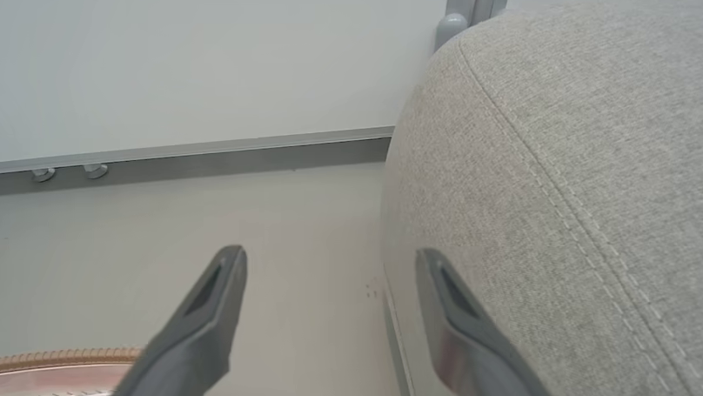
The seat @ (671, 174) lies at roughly 6.7 inches from the camera.
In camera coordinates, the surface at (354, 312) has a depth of 19.9 inches.
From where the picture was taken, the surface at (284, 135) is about 25.5 inches away.
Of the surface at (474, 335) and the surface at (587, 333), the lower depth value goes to the surface at (474, 335).
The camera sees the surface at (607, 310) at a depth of 6.0 inches.
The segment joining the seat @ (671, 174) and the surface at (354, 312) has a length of 15.1 inches.
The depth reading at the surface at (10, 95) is 21.5 inches.
